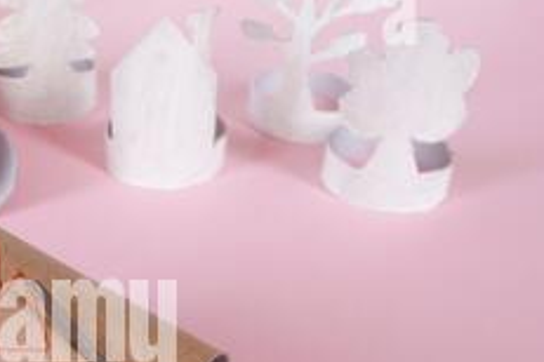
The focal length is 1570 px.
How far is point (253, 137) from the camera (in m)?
0.502
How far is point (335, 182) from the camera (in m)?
0.473
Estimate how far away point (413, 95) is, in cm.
44.5
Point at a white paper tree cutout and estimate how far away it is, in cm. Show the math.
Pixel: (401, 123)
Endpoints: (363, 205), (441, 31)
Size in the image = sqrt((441 - 363)**2 + (205 - 31)**2) = 191 px
Real size ~ 5.5 cm
Distance from the camera = focal length * real size / size in the image = 1570 * 5.5 / 191 = 45.2 cm
